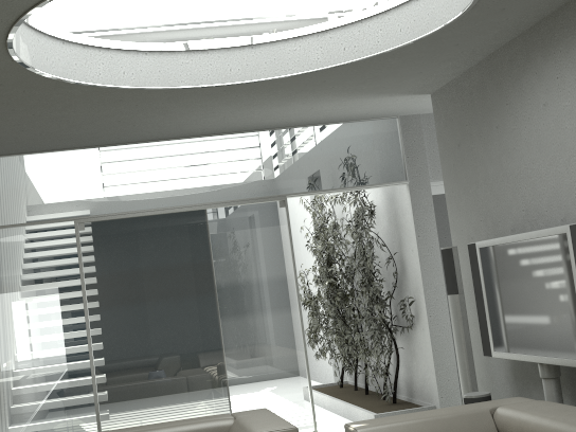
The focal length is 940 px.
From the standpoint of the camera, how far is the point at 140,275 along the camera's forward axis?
770 cm

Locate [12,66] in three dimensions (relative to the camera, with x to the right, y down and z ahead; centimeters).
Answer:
(-149, -81, 503)

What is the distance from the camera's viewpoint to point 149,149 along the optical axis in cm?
787

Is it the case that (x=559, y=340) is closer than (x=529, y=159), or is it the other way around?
(x=559, y=340)

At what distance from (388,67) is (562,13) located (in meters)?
1.31

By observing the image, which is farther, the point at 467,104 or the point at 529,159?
the point at 467,104

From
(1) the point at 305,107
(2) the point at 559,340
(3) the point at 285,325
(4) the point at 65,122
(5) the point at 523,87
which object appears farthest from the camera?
(3) the point at 285,325

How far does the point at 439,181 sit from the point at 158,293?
2.71 meters

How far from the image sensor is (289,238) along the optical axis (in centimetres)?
796

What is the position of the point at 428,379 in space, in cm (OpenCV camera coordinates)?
(124, 144, 833)

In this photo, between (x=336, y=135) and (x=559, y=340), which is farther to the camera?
(x=336, y=135)

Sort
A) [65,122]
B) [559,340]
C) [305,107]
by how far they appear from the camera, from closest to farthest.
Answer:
[559,340] → [65,122] → [305,107]

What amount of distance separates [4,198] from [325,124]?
2.78 meters

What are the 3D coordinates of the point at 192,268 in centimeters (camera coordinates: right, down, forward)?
(-80, 44, 780)

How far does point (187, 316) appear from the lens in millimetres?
7748

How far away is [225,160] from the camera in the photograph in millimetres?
7976

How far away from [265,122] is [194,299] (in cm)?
158

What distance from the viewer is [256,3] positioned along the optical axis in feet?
17.8

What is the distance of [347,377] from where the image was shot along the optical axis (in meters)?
11.2

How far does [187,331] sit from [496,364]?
2.50m

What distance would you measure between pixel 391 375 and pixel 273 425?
4.36 m

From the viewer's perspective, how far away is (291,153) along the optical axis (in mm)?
8099

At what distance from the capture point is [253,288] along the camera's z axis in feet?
25.8
